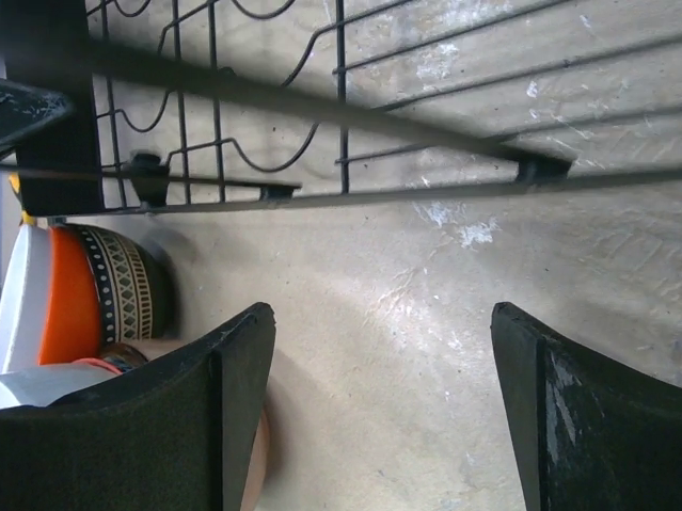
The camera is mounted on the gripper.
what sideways move puts the gripper in line with the white bowl at pixel (18, 320)? [cm] Reply in plain English. 19.7 cm left, approximately.
Looking down the gripper's axis, how far ahead of the tips is the white bowl at pixel (18, 320)? [cm] Reply in plain English. 4.9 cm from the fingertips.
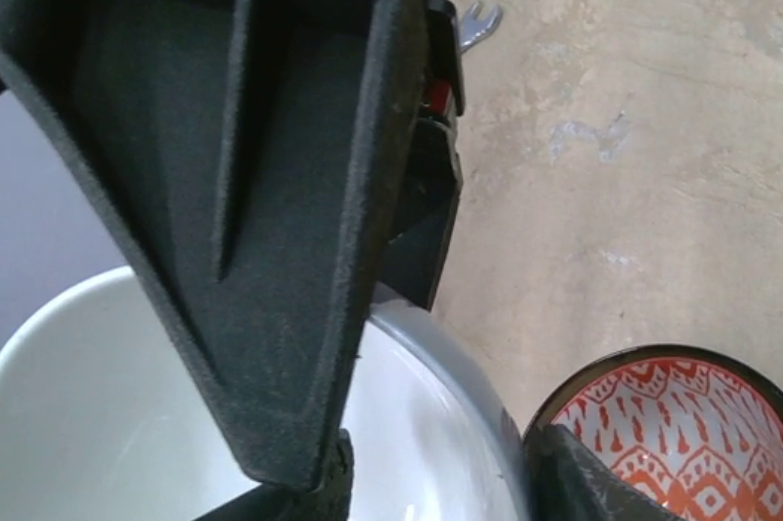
what sideways move puts the gripper in line with the patterned bowl at pixel (685, 421)? [cm] Reply in plain English. 9.2 cm right, approximately.
Looking down the gripper's axis, how far ahead of the tips is the patterned bowl at pixel (685, 421)? [cm] Reply in plain English. 7.4 cm from the fingertips.
